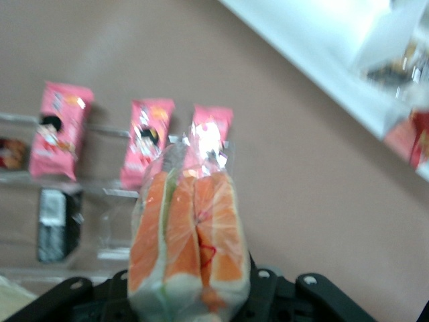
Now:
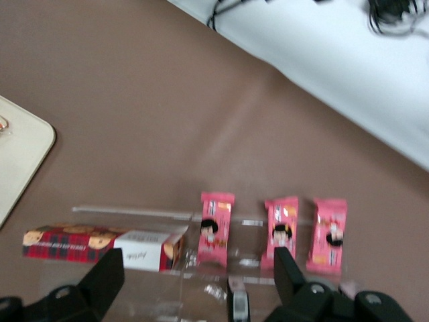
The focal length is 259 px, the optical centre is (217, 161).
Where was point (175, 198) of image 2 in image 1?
[27, 101]
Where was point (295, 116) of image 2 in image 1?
[191, 18]
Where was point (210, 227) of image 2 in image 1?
[50, 125]
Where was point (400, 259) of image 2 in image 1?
[292, 190]
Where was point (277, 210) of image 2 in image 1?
[144, 113]
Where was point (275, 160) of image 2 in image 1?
[162, 67]
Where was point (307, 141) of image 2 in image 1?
[202, 49]
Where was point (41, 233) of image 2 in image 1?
out of view
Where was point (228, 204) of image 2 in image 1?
[80, 100]
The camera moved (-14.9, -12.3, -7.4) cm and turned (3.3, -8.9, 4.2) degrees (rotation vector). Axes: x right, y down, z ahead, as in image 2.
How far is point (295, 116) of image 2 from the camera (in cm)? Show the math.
Match in image 1: (191, 18)
Lens distortion: small
Without the rotation = (191, 18) rotated by (-3.3, 8.9, -4.2) degrees = (222, 38)
Parallax in y = 38 - 116 = -78 px
Pixels from centre = 38 - 161 = -123 px
Depth = (focal length · move down - pixels from centre · move ahead) / parallax = (259 · (-12.3) - (-123) · (-7.4)) / (-78) = (-3185.7 - 910.2) / (-78) = -4095.9 / (-78) = 52.5 cm
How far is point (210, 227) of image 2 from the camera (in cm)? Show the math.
Match in image 1: (50, 125)
Lens distortion: small
Without the rotation = (50, 125) rotated by (-3.3, 8.9, -4.2) degrees = (101, 152)
Parallax in x = 101 - 210 = -109 px
Pixels from centre = 101 - 217 = -116 px
Depth = (focal length · move right - pixels from centre · move ahead) / parallax = (259 · (-14.9) - (-116) · (-7.4)) / (-109) = (-3859.1 - 858.4) / (-109) = -4717.5 / (-109) = 43.3 cm
